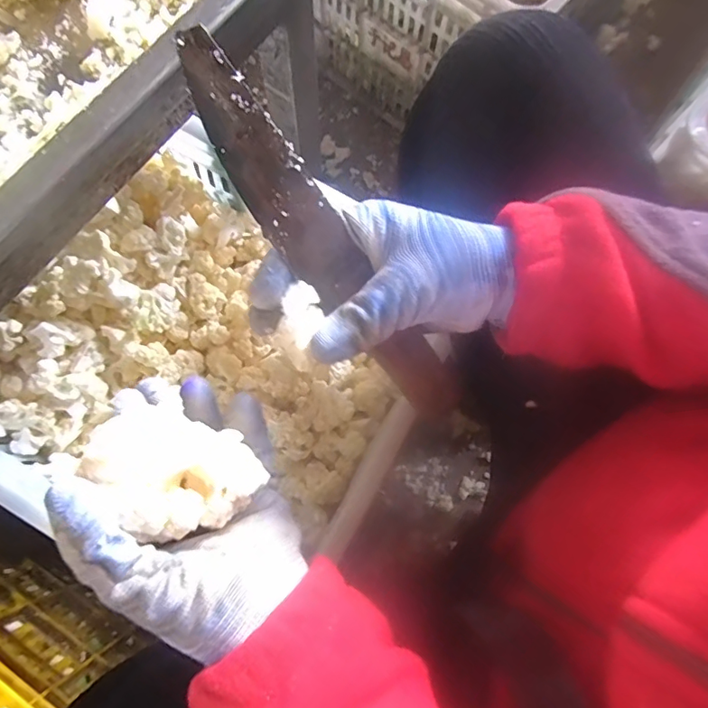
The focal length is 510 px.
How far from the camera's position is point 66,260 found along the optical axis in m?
0.45

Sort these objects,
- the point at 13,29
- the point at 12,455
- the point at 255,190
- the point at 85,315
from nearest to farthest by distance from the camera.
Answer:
the point at 255,190, the point at 13,29, the point at 12,455, the point at 85,315

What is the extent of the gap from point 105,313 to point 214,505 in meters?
0.34

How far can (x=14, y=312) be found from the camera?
446 millimetres

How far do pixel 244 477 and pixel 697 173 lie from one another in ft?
1.73

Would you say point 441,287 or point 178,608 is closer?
point 178,608

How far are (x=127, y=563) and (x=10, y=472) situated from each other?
11.34 inches

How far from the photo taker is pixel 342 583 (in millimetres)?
245

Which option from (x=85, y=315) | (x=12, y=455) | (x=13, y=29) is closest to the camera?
(x=13, y=29)

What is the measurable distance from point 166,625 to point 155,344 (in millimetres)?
332

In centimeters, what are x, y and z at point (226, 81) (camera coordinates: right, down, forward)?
(-5.4, -11.5, 21.5)

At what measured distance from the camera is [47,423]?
18.25 inches

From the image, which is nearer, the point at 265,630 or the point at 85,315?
the point at 265,630

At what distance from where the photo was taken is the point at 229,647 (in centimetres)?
21.4

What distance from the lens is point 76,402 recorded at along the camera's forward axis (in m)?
0.46

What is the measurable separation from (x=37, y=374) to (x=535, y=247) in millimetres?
419

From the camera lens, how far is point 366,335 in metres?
0.24

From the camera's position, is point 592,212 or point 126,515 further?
point 592,212

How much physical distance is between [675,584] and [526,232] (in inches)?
6.21

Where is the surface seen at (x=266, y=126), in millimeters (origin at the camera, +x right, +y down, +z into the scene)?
(-39, -101, 228)

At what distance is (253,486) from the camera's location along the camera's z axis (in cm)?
23.8

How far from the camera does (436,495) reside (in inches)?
25.63

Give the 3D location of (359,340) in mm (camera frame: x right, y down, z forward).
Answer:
(3, -6, 245)
